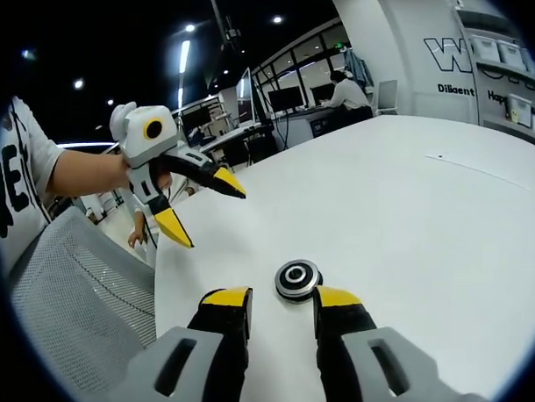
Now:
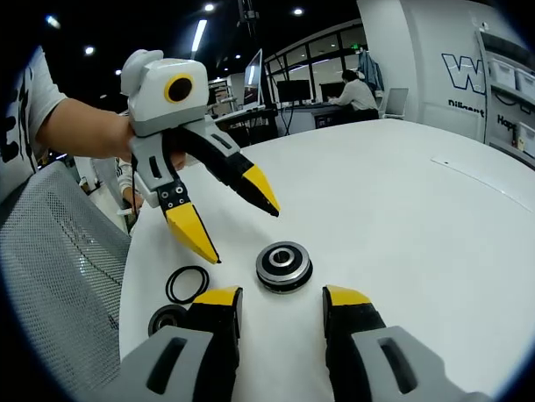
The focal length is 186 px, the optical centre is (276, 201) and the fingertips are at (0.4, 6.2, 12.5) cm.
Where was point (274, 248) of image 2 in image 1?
[288, 267]
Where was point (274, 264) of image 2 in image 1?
[289, 281]
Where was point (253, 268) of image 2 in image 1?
[272, 284]
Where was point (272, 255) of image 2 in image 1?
[287, 273]
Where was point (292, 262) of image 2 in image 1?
[304, 277]
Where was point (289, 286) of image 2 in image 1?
[303, 298]
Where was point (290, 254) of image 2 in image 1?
[302, 270]
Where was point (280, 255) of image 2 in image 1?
[294, 272]
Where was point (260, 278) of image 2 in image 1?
[279, 293]
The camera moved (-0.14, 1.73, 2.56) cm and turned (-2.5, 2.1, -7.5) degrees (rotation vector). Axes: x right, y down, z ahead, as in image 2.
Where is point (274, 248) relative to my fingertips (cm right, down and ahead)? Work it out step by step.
Same point in image 1: (288, 267)
Lens distortion: too large to triangulate
Depth ≈ 14.8 cm
Right of the camera ≈ -0.2 cm
Down from the camera ≈ 3.9 cm
Offset = (right, down, depth) − fingertips = (-0.2, 3.9, 14.8) − (0.4, 6.2, 12.5) = (-0.6, -2.3, 2.3) cm
Between the fingers? no
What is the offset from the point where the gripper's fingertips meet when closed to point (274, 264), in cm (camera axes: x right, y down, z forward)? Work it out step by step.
Same point in image 1: (289, 281)
Lens distortion: small
Without the rotation = (289, 281) rotated by (2.5, -2.1, 7.5) degrees = (272, 272)
Shift in y = 272 − 264 = 8 px, too small to triangulate
Depth ≈ 13.1 cm
Right of the camera ≈ -0.2 cm
Down from the camera ≈ 4.6 cm
Offset = (right, down, depth) − fingertips = (-0.2, 4.6, 13.1) − (0.4, 6.2, 12.5) = (-0.6, -1.6, 0.6) cm
Between the fingers? maybe
